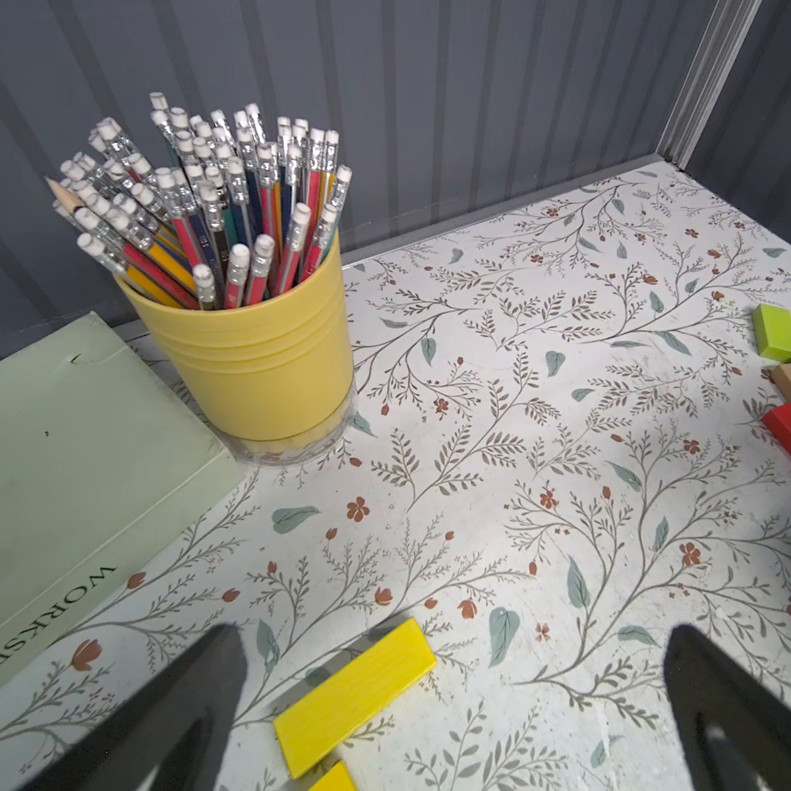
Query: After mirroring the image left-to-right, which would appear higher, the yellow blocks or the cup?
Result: the cup
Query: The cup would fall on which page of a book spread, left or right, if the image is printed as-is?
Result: left
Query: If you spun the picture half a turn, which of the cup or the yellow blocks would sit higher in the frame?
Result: the yellow blocks
